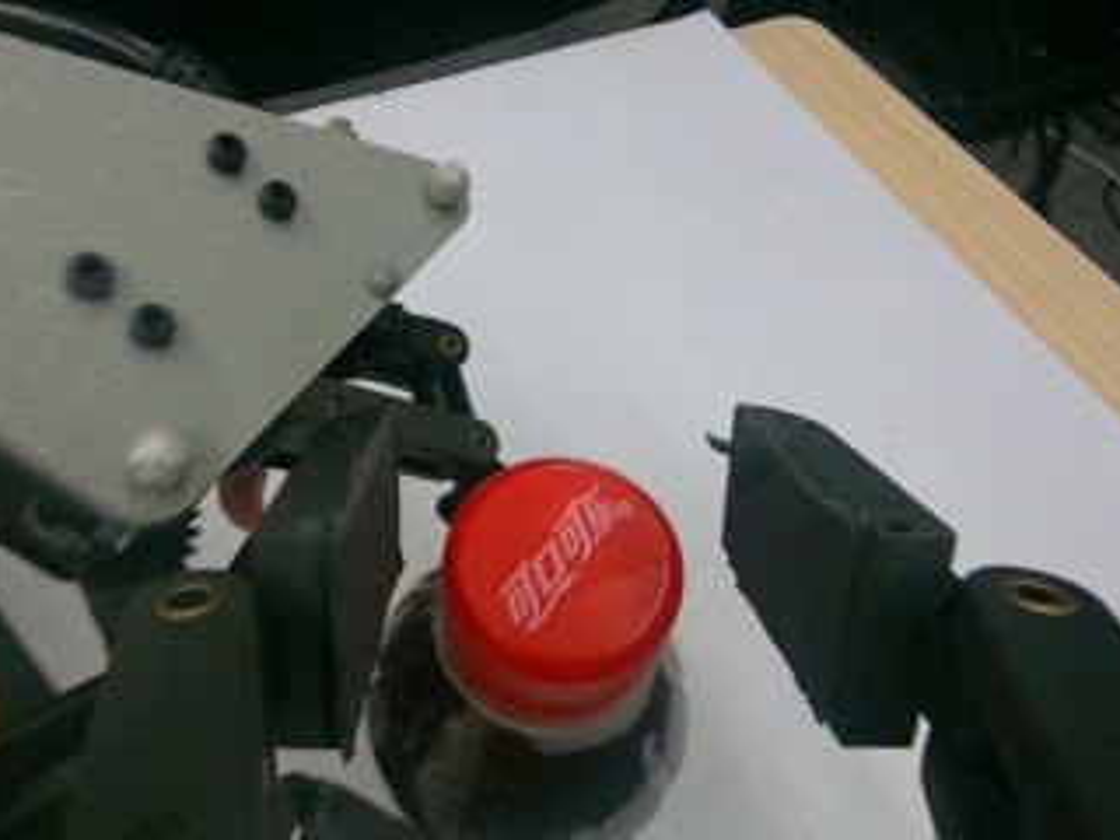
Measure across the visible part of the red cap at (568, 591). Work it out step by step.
Physical span ~ 2.5 cm
Edges: (442, 591), (680, 591)
Span in pixels = 680 - 442 = 238 px
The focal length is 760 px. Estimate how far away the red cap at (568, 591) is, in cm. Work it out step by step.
Depth = focal length * physical span / span in pixels = 760 * 2.5 / 238 = 8.0 cm
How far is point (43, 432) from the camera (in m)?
0.057
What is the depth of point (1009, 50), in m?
1.348
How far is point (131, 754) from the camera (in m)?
0.060
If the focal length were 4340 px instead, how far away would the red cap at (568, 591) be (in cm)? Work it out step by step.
Depth = focal length * physical span / span in pixels = 4340 * 2.5 / 238 = 45.6 cm
